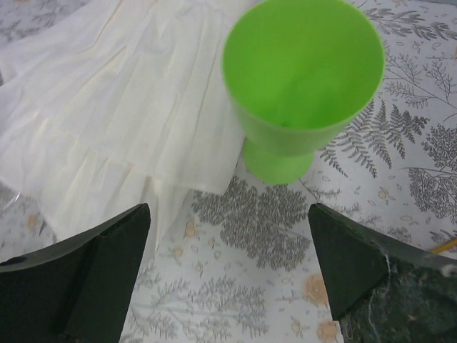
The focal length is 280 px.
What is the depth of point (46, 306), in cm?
6.8
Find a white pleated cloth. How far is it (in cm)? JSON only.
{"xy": [118, 121], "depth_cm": 27.1}
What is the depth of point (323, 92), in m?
0.198
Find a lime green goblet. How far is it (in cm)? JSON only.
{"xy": [303, 61], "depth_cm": 19.0}
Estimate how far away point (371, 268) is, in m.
0.085
